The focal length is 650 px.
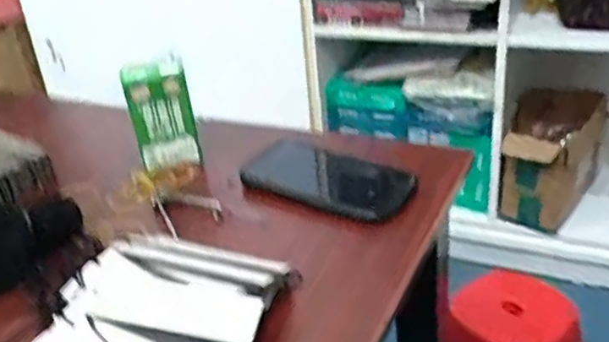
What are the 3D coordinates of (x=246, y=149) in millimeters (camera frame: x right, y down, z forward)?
(-66, -24, 741)

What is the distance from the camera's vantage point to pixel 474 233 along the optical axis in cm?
190.6

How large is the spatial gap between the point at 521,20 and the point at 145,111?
1422 millimetres

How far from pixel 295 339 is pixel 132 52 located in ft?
5.945

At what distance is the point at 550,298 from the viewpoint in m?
1.329

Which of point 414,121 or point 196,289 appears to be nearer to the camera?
point 196,289

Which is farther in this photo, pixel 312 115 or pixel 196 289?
pixel 312 115

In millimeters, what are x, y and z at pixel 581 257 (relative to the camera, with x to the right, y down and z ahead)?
(766, 241, 1800)

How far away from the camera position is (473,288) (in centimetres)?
130.7

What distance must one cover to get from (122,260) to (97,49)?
1.813 m

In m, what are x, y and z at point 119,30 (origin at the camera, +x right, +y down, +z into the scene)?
(-0.592, -0.450, 2.084)

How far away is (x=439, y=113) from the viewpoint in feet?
5.535

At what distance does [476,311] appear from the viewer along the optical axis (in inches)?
50.80

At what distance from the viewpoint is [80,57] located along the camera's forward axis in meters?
2.164

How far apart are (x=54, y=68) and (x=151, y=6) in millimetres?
432

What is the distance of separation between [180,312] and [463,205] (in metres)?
1.537

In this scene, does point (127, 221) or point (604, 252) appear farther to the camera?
point (604, 252)

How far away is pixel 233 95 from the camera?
2.115m

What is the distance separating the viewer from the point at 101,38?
2112 mm

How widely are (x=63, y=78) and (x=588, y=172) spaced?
167.4 centimetres

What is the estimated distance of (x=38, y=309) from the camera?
1.712 ft

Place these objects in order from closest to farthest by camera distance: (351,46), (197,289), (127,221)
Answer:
(197,289)
(127,221)
(351,46)

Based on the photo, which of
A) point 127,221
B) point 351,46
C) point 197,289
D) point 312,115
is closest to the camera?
point 197,289
